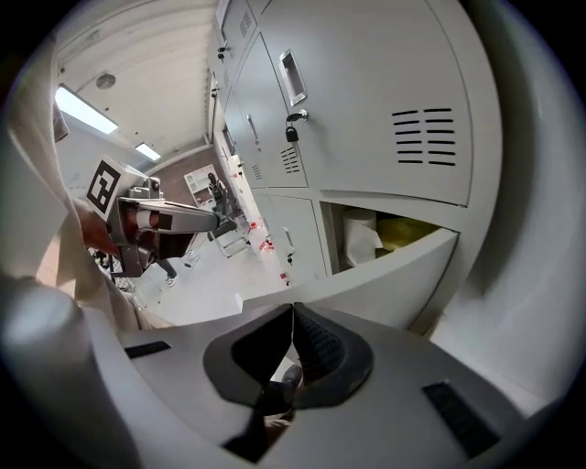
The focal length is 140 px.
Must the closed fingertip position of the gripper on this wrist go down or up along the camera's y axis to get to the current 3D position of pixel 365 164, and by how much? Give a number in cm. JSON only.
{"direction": "up", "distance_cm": 15.3}

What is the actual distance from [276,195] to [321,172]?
27.2 cm

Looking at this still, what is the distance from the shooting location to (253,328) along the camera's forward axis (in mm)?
69

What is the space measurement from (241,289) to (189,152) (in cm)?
426.4

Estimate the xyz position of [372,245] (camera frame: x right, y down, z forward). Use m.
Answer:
(0.218, 0.029, 0.359)

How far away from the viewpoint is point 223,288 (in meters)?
1.609

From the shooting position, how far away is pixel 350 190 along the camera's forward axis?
0.220 metres

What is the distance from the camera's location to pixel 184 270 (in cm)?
213.7

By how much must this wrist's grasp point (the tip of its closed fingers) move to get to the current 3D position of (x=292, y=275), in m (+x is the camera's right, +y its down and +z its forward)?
(-0.007, 0.224, 0.822)

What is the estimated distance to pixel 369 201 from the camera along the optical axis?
20.1 cm

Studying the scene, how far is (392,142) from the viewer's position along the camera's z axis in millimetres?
126

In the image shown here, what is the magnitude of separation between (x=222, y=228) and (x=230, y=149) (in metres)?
2.415

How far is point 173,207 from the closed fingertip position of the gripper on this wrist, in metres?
0.171

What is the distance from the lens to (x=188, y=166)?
327.6cm

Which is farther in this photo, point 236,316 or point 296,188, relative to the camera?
point 296,188

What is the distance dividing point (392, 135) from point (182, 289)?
262.0 cm

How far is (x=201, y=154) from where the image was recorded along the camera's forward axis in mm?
3348

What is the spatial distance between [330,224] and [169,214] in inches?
12.72

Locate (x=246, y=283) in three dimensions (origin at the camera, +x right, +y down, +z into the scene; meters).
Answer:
(-0.576, 0.587, 1.575)

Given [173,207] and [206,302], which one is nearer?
[173,207]

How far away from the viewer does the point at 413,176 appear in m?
0.126

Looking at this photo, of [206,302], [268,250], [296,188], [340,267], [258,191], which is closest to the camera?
[296,188]

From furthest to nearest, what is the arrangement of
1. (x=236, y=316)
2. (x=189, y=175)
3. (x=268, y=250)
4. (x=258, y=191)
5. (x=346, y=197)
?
(x=189, y=175), (x=268, y=250), (x=258, y=191), (x=346, y=197), (x=236, y=316)

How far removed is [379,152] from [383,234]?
272 mm

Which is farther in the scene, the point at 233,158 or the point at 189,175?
the point at 189,175

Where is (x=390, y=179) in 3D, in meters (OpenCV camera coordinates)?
(0.125, -0.072, 0.153)

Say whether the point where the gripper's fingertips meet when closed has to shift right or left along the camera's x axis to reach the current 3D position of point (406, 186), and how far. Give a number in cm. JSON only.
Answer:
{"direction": "right", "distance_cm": 14.5}
